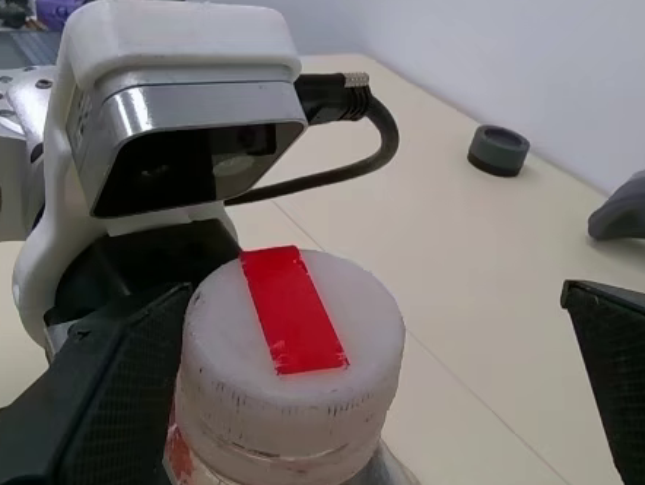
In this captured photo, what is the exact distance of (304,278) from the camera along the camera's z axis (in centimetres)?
11.1

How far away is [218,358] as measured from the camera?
9.3 centimetres

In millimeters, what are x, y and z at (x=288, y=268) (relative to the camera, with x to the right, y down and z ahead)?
(-7, 5, 113)

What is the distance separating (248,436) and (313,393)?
1.3 centimetres

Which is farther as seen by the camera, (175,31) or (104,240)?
(104,240)

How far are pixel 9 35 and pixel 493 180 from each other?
0.859m

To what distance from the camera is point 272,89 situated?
119mm

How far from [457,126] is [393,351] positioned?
2.296 feet

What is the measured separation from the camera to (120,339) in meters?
0.074

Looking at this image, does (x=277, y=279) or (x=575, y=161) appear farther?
(x=575, y=161)

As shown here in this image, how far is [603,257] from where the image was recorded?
0.540 meters

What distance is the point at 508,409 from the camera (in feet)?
1.170

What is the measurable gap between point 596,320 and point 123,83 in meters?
0.093

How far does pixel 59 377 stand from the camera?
0.067 meters

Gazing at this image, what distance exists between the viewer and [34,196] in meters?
0.190

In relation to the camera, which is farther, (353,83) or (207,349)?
(353,83)

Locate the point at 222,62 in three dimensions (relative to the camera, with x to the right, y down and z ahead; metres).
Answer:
(-0.020, -0.036, 0.114)

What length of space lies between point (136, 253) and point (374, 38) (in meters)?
0.792

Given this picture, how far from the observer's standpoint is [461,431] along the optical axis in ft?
1.102

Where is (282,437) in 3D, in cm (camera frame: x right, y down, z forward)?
(-0.6, 3.1, 9.1)

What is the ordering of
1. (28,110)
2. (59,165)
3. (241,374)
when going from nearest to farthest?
(241,374)
(59,165)
(28,110)

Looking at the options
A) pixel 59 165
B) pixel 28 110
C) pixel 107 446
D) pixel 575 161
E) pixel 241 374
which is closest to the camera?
pixel 107 446
